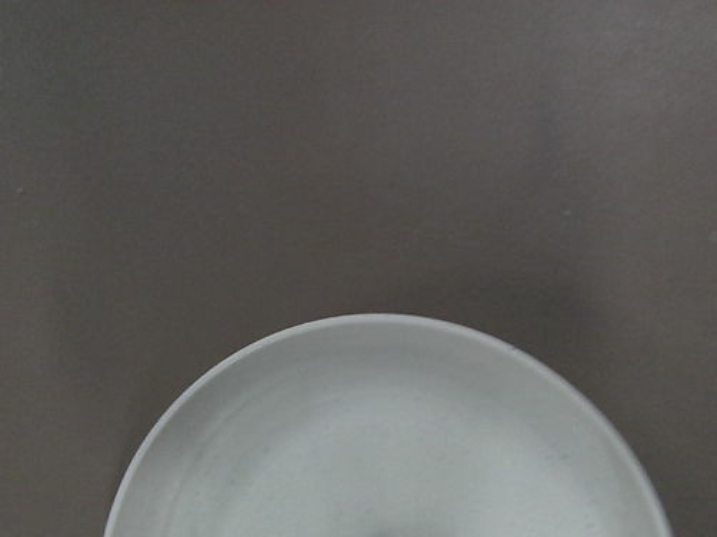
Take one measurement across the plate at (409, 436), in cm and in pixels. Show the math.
Real size ≈ 18.3 cm
Opposite edges: (114, 499), (656, 499)
Apparent size = 656 - 114 = 542 px
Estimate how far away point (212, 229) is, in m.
0.269
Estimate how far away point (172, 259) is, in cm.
27.1
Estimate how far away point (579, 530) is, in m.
0.236
